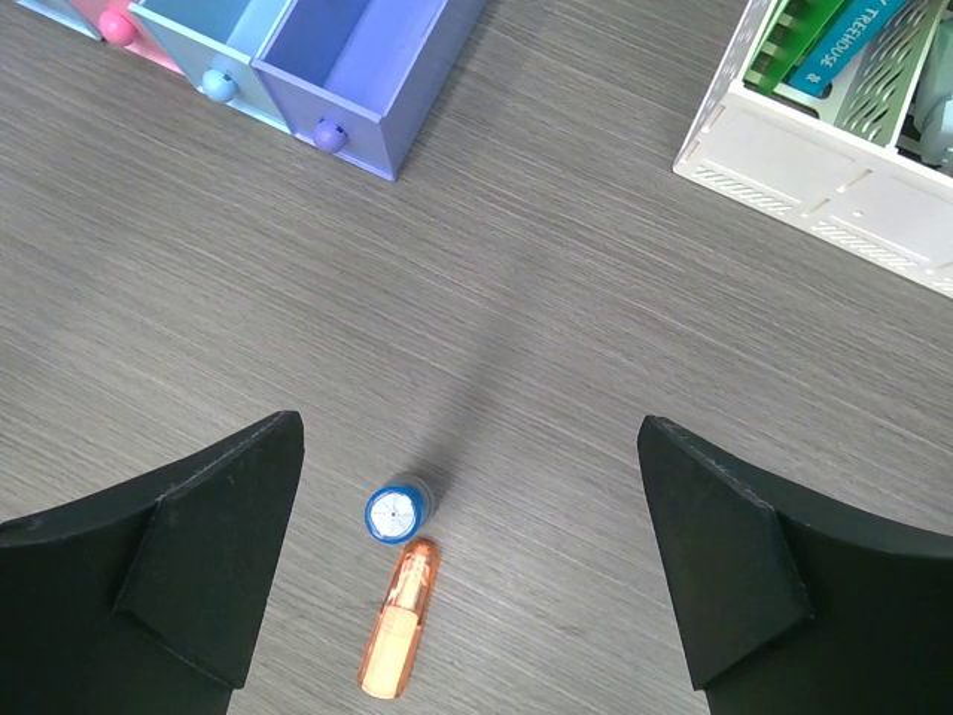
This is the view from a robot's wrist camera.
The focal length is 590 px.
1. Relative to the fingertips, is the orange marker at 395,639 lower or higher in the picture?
Lower.
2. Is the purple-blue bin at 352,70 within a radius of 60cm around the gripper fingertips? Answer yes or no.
Yes.
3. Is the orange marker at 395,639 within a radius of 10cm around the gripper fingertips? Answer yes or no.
No.
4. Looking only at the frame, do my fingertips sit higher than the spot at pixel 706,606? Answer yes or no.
Yes.
